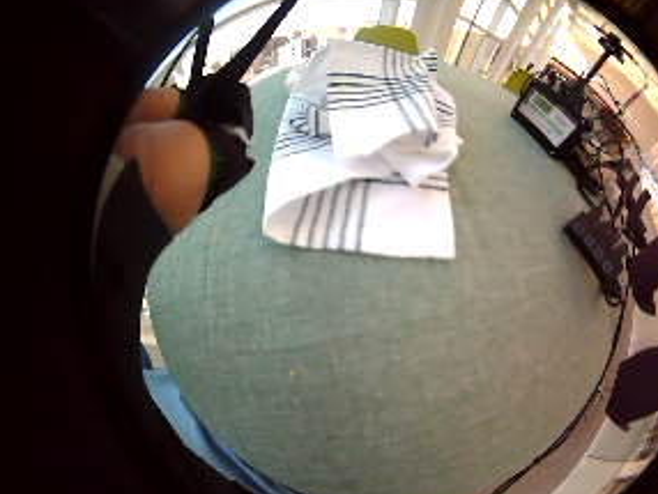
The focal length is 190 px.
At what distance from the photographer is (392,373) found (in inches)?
3.82

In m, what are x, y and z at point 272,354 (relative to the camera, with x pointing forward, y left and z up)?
(0.116, 0.044, -0.072)

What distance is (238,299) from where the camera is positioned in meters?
0.136

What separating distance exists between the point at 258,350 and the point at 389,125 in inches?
7.80

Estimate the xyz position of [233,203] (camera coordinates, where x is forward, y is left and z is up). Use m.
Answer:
(0.175, 0.099, 0.042)

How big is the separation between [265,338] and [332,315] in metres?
0.052

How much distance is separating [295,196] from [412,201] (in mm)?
92

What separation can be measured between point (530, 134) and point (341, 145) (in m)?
0.360

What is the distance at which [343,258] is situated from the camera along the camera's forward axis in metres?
0.132

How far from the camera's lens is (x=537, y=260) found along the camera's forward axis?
0.304ft

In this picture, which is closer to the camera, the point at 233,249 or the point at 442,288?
the point at 442,288

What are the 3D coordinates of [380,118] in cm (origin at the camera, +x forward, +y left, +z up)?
(13.1, -3.5, 10.9)

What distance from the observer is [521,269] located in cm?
9.6

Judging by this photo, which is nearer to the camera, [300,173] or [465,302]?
[465,302]

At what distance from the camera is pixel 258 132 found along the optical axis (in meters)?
0.221

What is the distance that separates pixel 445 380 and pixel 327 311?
0.092 m

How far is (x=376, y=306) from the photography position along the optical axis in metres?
0.116

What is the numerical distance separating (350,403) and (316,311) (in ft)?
0.217

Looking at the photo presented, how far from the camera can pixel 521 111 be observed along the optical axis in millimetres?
153

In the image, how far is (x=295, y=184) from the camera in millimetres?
147
